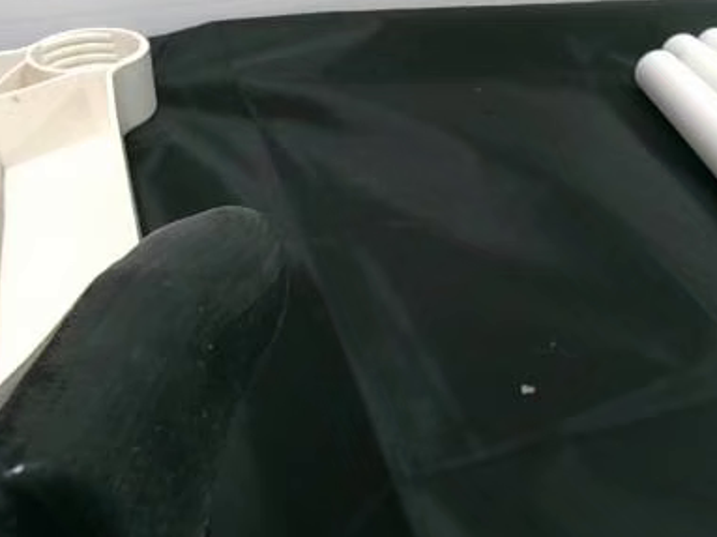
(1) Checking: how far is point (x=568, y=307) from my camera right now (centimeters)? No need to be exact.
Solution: 26 centimetres
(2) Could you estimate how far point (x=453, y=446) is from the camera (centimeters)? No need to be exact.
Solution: 21 centimetres
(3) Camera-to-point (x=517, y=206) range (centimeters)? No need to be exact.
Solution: 31 centimetres
